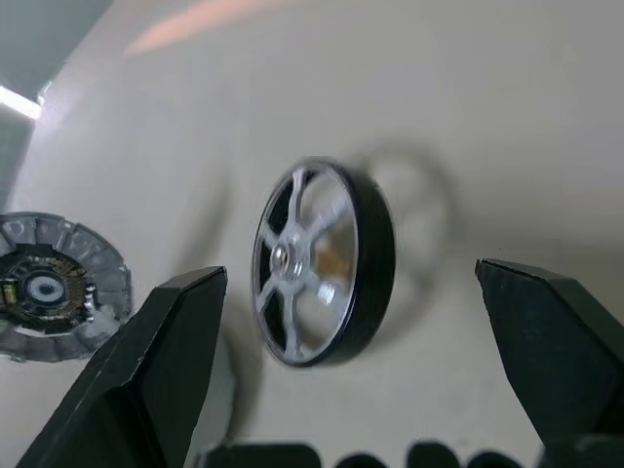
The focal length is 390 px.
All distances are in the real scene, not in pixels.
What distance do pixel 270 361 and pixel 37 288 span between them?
0.13 metres

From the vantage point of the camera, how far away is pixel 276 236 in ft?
0.56

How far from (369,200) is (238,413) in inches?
5.15

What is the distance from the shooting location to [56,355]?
0.22m

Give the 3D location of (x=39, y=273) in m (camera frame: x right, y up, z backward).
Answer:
(-0.143, -0.021, -0.200)

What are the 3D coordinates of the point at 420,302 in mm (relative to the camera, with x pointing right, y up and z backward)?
(44, -27, -146)

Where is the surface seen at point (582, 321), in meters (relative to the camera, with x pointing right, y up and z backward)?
(0.049, -0.016, -0.067)

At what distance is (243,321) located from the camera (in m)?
0.21

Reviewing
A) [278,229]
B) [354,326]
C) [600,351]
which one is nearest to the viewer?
[600,351]

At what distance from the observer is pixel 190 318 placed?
0.248 feet

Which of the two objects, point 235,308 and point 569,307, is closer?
point 569,307

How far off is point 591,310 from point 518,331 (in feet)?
0.06

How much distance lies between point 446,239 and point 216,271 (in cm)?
9.2

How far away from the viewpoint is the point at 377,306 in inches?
5.16

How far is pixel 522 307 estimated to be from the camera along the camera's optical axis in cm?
8.3

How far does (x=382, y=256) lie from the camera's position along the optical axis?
12.9 centimetres

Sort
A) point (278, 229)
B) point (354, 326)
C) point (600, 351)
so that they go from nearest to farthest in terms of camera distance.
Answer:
point (600, 351), point (354, 326), point (278, 229)

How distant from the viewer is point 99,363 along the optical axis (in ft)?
0.20

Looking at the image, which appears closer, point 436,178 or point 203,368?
point 203,368

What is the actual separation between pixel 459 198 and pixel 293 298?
0.08m

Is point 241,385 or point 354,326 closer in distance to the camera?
point 354,326

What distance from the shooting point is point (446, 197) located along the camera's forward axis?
6.06 inches
